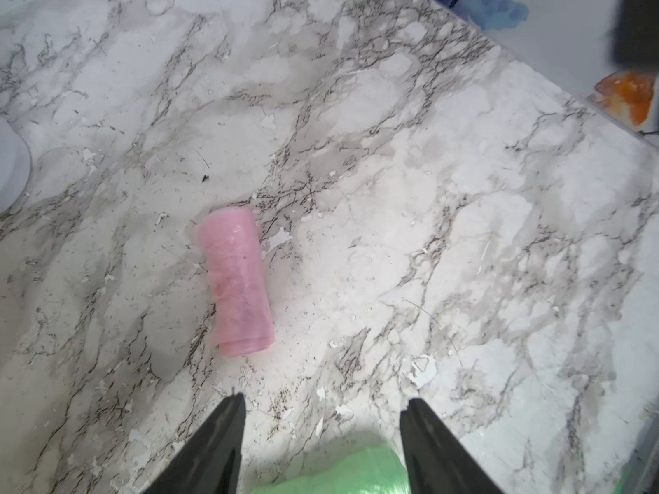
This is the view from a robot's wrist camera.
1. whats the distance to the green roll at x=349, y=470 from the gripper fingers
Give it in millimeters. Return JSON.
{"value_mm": 132}
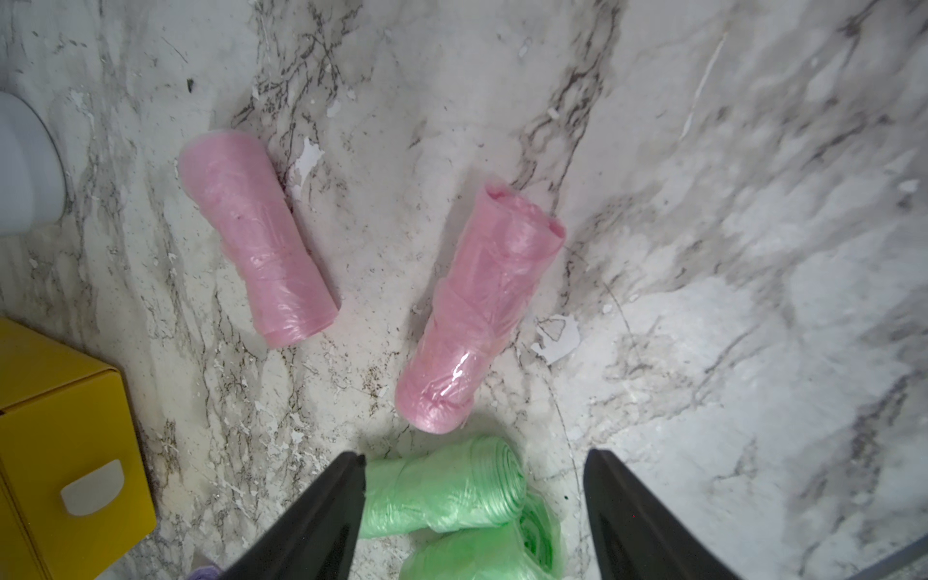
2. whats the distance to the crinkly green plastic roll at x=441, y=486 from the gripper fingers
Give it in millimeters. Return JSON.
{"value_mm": 82}
